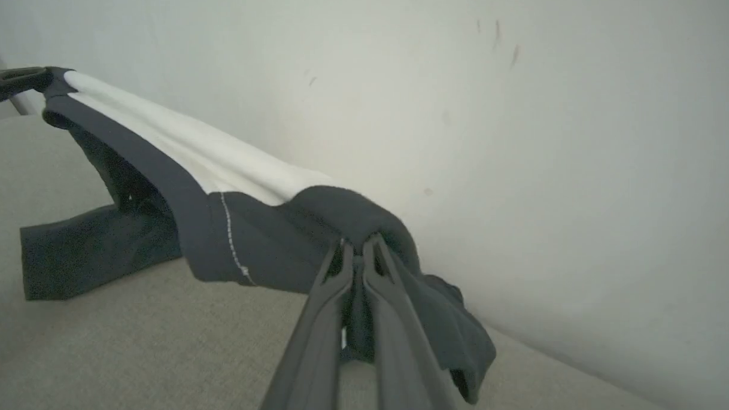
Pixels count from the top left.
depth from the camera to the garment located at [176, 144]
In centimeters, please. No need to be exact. 16 cm
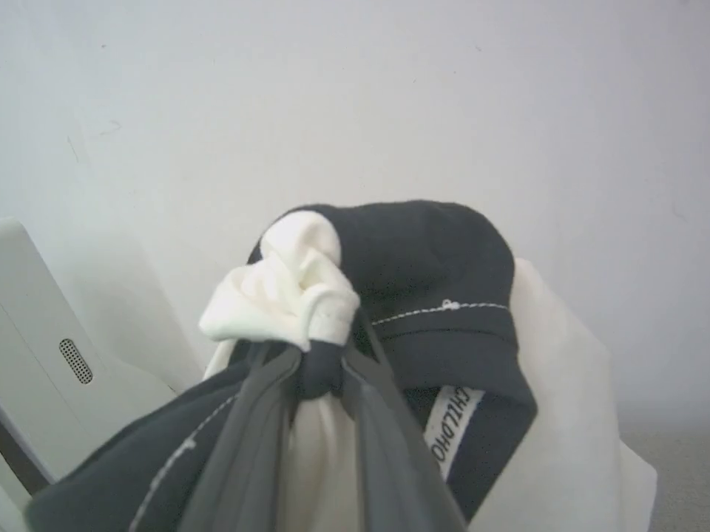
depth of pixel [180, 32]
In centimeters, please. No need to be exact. 52 cm
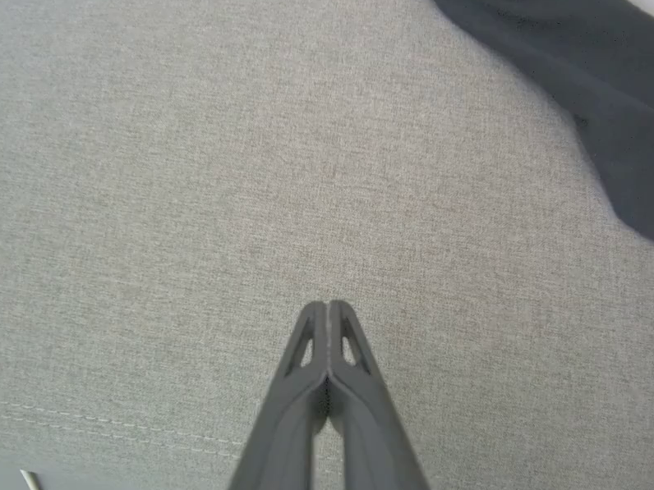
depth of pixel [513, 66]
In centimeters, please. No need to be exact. 24 cm
